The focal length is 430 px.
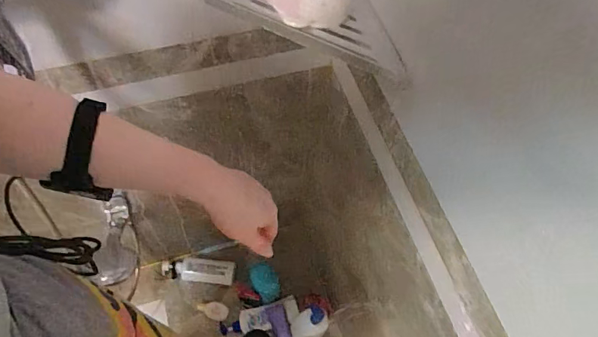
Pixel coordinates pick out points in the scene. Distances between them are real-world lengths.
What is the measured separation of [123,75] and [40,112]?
38.5cm

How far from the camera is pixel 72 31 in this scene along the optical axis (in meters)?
0.632

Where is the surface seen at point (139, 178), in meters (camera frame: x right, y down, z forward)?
(-0.162, 0.011, 0.431)

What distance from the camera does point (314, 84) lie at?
889 mm

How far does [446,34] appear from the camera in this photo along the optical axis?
52.3 centimetres

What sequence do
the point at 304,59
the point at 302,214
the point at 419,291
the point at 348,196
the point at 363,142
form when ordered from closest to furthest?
the point at 419,291, the point at 304,59, the point at 363,142, the point at 348,196, the point at 302,214

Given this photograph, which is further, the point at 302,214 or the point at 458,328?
the point at 302,214

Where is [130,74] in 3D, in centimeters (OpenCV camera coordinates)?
(-28.9, -15.8, 74.1)

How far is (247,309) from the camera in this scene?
4.507ft

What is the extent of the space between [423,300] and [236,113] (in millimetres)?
527

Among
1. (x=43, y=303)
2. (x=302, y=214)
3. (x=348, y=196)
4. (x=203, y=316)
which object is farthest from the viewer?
(x=203, y=316)

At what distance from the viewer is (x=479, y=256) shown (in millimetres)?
557

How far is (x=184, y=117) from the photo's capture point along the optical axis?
2.830ft

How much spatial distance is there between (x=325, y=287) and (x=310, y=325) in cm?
13.5

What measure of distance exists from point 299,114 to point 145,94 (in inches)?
13.04

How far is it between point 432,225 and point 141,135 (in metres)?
0.424

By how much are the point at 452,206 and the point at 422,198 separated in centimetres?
6.3

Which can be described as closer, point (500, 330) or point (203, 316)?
point (500, 330)

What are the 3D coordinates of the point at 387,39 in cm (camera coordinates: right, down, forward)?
(12.2, -17.8, 61.9)

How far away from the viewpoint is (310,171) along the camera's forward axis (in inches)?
43.80

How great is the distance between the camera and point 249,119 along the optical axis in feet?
3.157

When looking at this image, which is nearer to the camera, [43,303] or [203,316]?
[43,303]

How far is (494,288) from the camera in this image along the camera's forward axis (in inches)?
21.10
